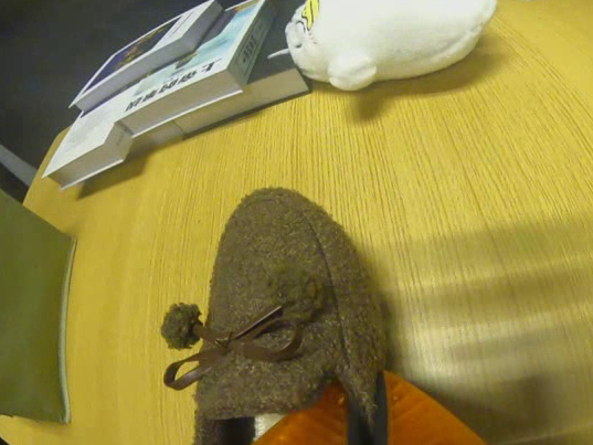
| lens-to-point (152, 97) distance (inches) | 14.2 |
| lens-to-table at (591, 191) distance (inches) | 7.0 |
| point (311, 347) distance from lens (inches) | 5.0 |
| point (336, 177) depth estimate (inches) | 10.9 |
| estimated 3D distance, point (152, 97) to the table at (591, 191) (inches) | 16.5 |
